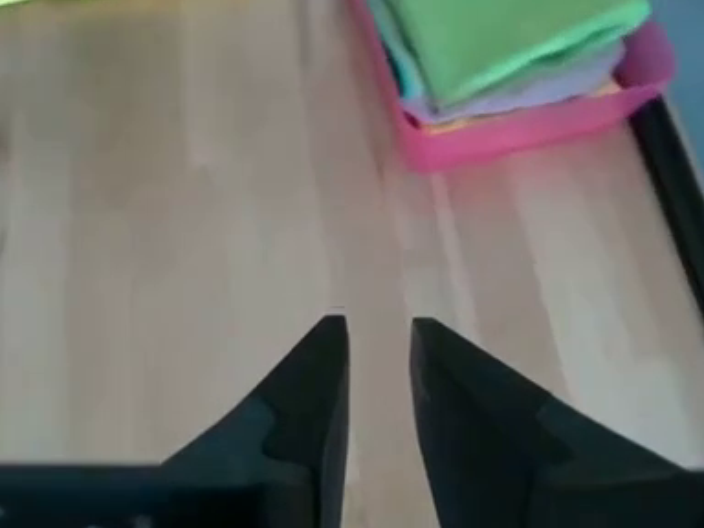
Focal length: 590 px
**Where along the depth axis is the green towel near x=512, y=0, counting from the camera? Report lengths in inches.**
About 16.2 in

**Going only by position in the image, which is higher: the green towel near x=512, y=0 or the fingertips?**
The green towel near x=512, y=0

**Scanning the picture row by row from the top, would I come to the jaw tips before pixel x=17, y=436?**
Yes

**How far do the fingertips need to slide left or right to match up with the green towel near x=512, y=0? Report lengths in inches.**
5.1 in right

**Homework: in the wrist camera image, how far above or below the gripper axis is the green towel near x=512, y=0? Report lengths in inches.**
3.0 in up

